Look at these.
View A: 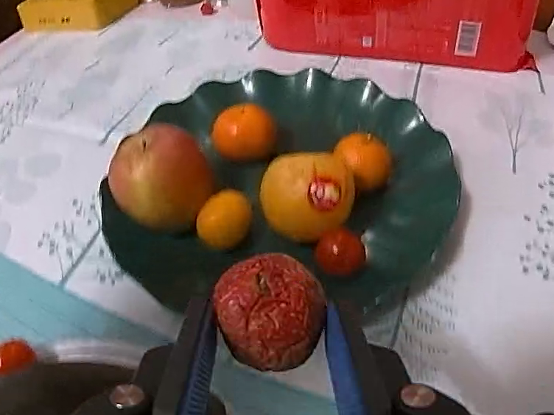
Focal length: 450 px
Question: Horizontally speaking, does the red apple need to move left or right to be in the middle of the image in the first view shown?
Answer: right

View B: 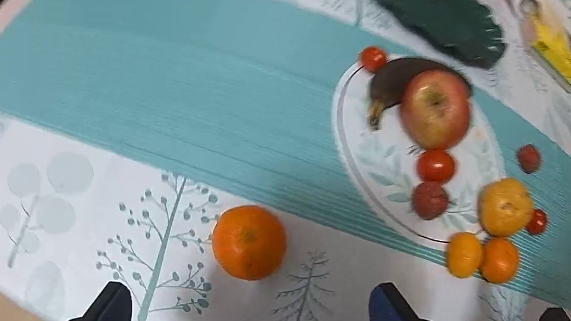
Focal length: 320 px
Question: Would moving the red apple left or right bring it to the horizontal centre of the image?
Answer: left

